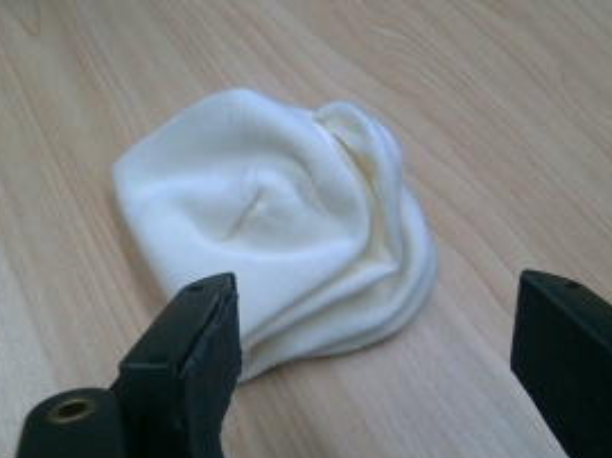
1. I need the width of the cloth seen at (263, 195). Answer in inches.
~3.4 in
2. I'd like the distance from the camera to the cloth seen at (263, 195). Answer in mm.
~156 mm
